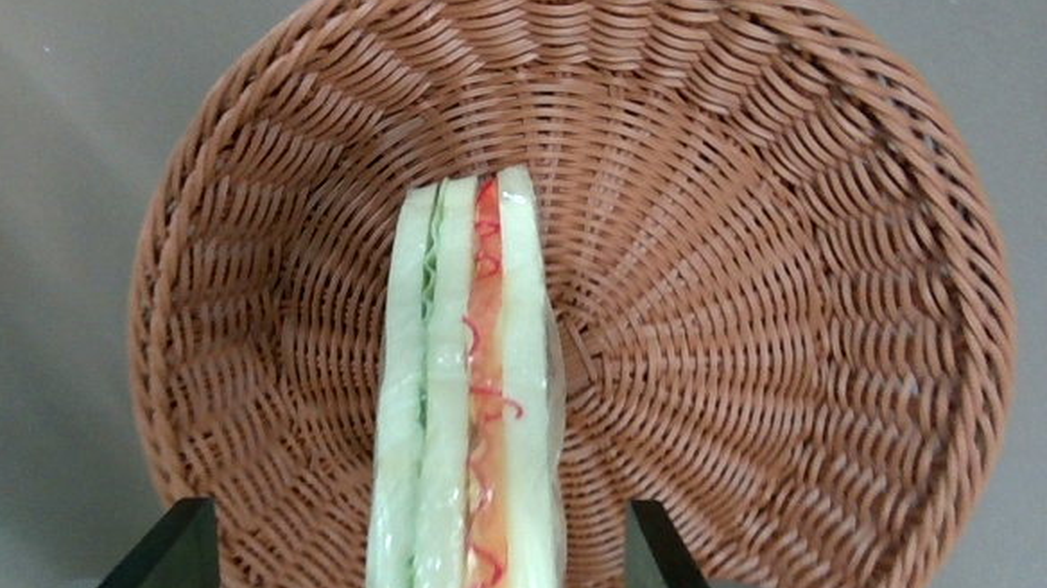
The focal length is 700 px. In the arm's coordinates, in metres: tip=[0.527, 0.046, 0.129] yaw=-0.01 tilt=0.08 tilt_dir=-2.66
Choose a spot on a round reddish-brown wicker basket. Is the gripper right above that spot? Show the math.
Round reddish-brown wicker basket: at (773, 251)
Going straight down, the gripper lands at: (439, 464)
Offset right in the image ≈ 0.116 m
Offset up in the image ≈ 0.042 m
Image right, in the arm's axes = (cos(yaw), sin(yaw)) = (cos(-0.01), sin(-0.01)) = (1.000, -0.010)
Image up, in the arm's axes = (-sin(yaw), cos(yaw)) = (0.010, 1.000)
Move = offset right × image right + offset up × image up = 0.116 × (1.000, -0.010) + 0.042 × (0.010, 1.000) = (0.116, 0.041) m
Target = tip + move = (0.527, 0.046) + (0.116, 0.041) = (0.643, 0.087) m
Length of the move = √(0.116² + 0.041²) = 0.123 m
Lined up (within 0.02 m)? 0.123 ≥ 0.02, so no
